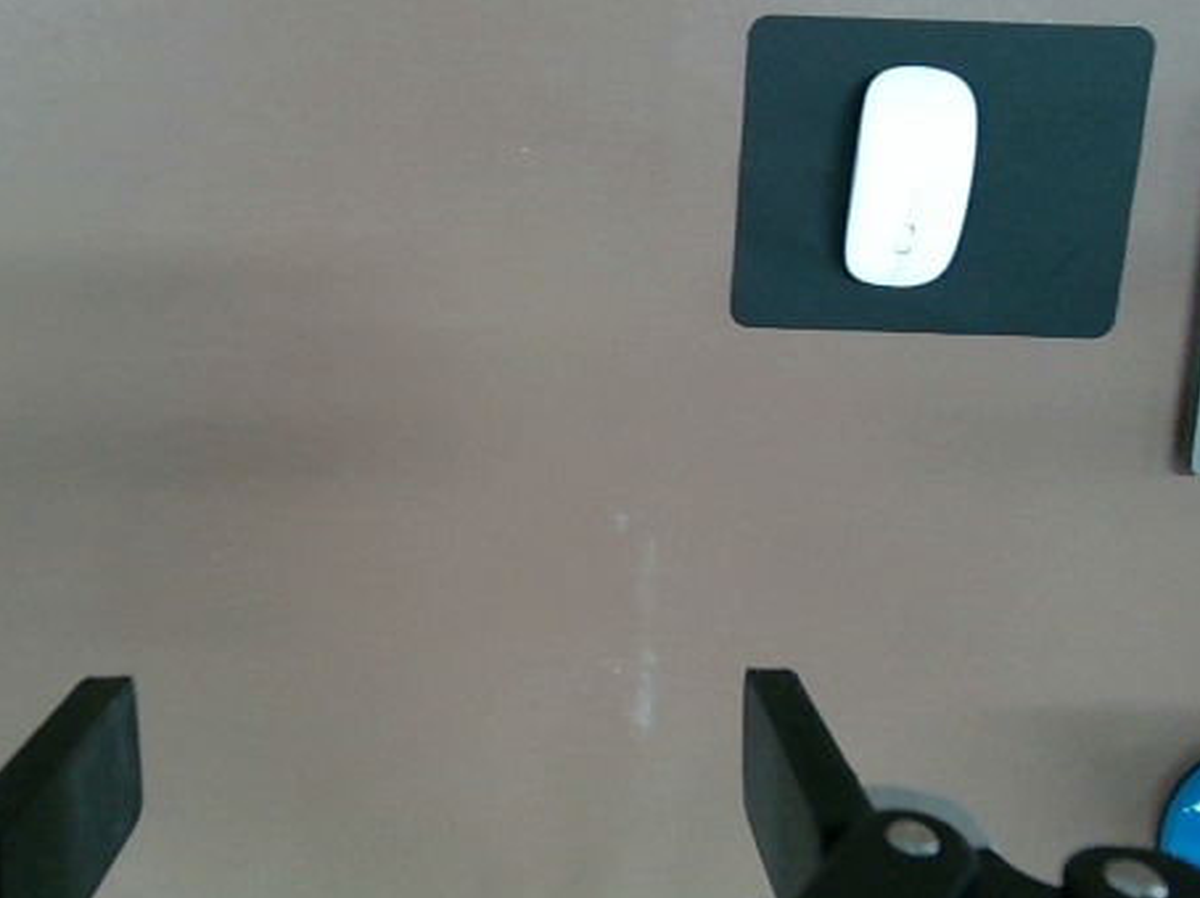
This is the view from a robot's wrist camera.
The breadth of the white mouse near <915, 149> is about 58 millimeters.
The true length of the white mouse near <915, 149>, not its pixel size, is 110 millimeters.
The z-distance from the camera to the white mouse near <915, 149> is 509 millimeters.
